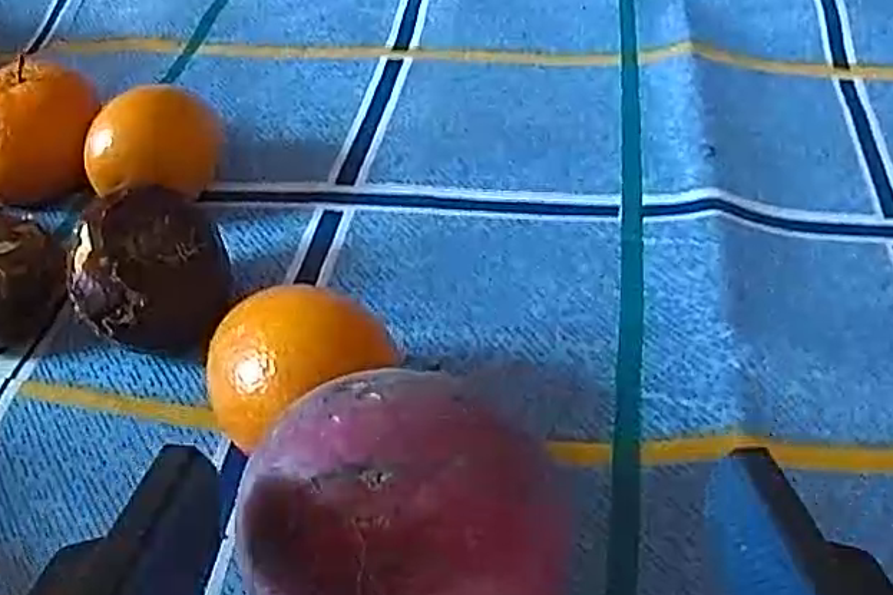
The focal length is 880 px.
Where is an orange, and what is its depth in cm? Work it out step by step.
Position in the image: (285, 340)
Endpoints: (210, 396), (362, 306)
Span in the image = √((362 - 210)² + (396 - 306)²) = 177 px
Real span ≈ 3.4 cm
Depth = focal length · real span / span in the image = 880 · 3.4 / 177 = 16.9 cm
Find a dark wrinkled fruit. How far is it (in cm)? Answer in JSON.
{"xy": [149, 281], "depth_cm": 18.4}
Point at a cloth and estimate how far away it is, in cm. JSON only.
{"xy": [460, 75], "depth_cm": 28.3}
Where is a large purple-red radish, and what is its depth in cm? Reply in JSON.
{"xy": [404, 534], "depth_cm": 11.0}
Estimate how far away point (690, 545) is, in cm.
15.2
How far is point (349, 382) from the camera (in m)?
0.130
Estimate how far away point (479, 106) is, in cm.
26.9
